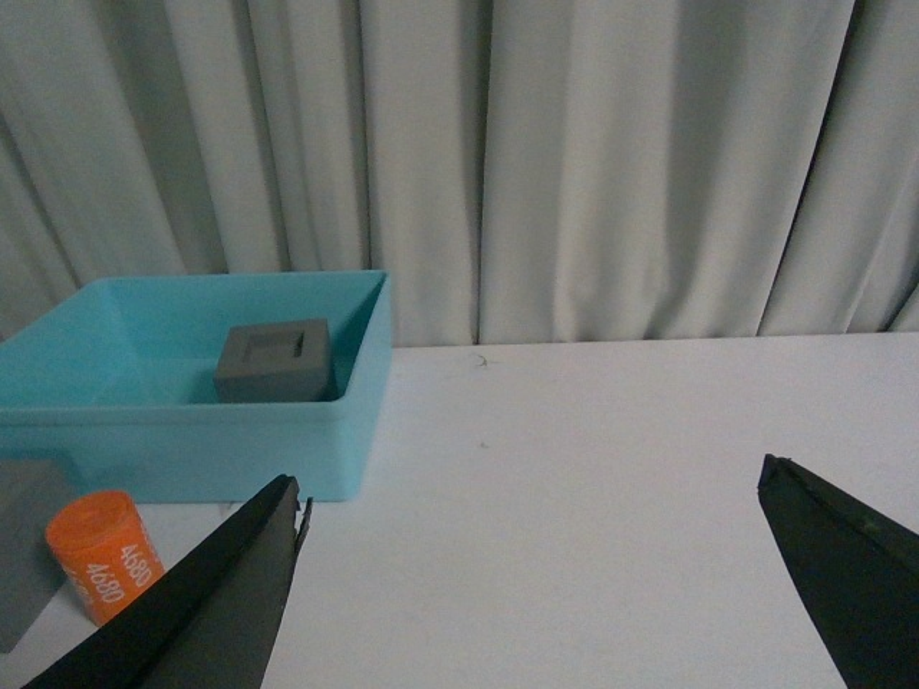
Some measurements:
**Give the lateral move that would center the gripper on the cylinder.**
0.222 meters to the left

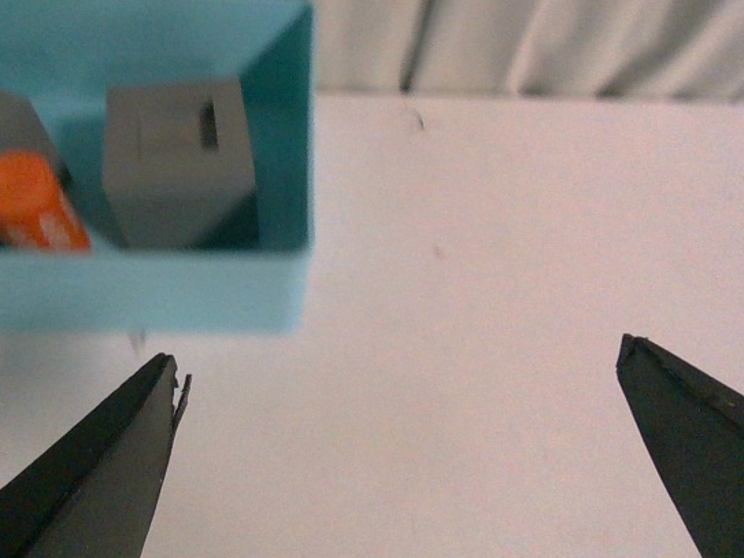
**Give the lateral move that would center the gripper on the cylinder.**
0.188 meters to the left

